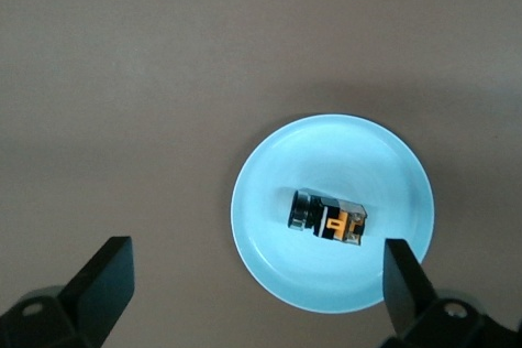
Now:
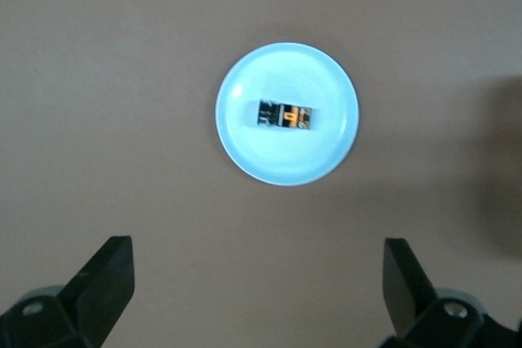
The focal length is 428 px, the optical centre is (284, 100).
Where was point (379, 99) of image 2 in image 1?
[464, 201]
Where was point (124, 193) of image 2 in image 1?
hidden
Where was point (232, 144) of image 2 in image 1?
[248, 244]
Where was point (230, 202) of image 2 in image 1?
[240, 318]
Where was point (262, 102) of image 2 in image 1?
[297, 196]
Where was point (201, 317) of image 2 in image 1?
out of view
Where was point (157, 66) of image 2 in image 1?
[156, 126]
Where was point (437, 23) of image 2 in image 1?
out of view
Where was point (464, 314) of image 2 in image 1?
on the gripper
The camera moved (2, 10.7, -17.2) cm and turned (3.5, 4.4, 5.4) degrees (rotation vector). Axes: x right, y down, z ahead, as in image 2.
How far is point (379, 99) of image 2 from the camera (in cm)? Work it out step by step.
Same point in image 1: (464, 201)
Lens distortion: small
Corrected for the turn = (464, 201) rotated by (-3.5, -4.4, -5.4) degrees = (439, 210)
Parallax in y = 210 - 99 = 111 px
Pixels from centre = 210 - 100 = 110 px
Depth = (focal length * move down - pixels from centre * move ahead) / parallax = (428 * 10.7 - 110 * (-17.2)) / 111 = (4579.6 - (-1892)) / 111 = 6471.6 / 111 = 58.3 cm
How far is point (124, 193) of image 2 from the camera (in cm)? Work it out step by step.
Same point in image 1: hidden, so can't triangulate
Depth by eye ~ 56.1 cm
